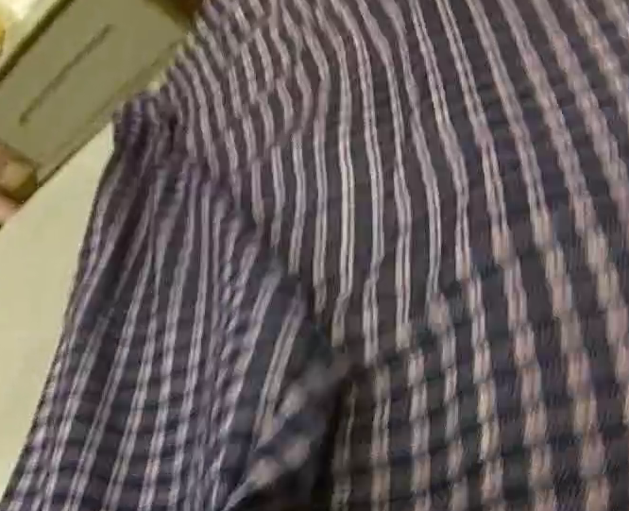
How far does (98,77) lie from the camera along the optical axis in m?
1.558

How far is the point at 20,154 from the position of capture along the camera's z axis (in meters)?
1.716

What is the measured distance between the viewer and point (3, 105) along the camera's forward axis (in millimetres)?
1603

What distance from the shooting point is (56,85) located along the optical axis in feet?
5.146

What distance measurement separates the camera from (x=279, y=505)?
7.49 inches

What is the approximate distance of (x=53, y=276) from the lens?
439 millimetres

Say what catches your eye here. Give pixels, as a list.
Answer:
- shirt (584, 205)
